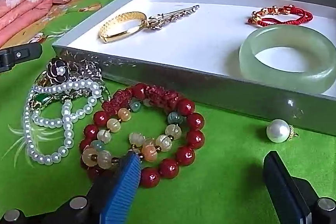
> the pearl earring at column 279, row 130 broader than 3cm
no
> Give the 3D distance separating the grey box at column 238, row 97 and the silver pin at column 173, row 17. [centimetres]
15.6cm
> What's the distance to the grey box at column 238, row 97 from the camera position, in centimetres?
14.6cm
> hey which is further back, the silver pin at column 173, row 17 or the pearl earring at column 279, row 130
the silver pin
